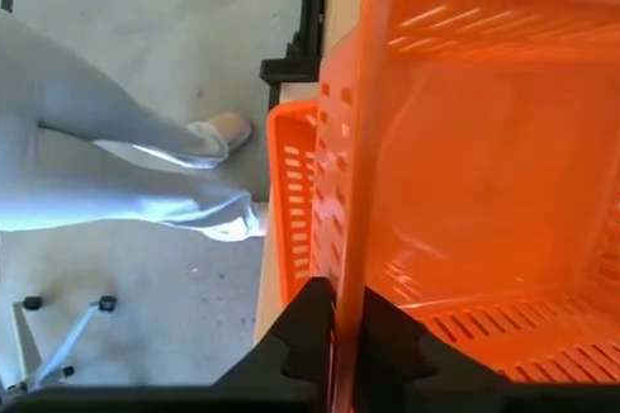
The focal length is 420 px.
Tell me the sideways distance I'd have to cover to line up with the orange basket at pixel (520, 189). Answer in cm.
10.1cm right
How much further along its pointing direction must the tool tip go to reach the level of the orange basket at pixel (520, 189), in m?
0.098m
